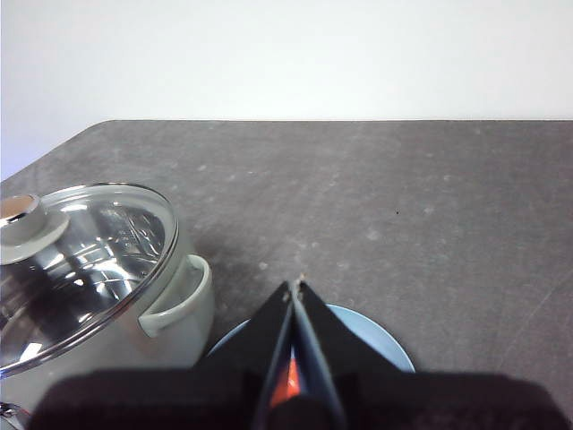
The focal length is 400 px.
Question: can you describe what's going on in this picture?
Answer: a pale pot with a see-through cover sits on the left of a dark grey surface, with a plain white background behind it. dark gripper fingers reach in from the bottom, over a light blue dish with something orange-red on it.

Question: For this photo, is the surface at (121, 164) or the blue plate at (376, 336) closer to the camera?
Answer: the blue plate at (376, 336)

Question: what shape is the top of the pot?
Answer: round

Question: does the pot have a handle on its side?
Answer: yes, there's a looped handle on the side of the pot.

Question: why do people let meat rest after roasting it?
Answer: resting helps the meat hold on to its juices when it's cut.

